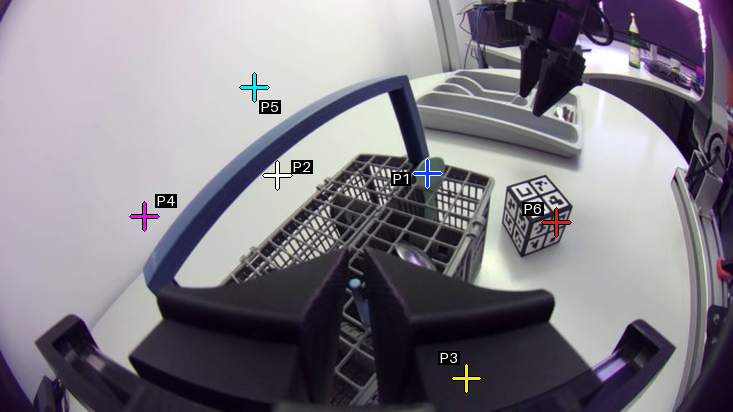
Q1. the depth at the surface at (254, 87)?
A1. 57.5 centimetres

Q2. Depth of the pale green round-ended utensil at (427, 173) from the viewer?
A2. 19.9 centimetres

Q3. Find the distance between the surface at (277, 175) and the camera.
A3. 55.8 centimetres

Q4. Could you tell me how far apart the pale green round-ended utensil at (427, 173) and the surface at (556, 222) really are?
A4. 16.7 centimetres

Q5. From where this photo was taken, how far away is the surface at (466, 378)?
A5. 2.9 centimetres

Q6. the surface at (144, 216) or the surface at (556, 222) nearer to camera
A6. the surface at (556, 222)

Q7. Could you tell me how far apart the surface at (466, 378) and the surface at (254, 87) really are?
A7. 66.7 centimetres

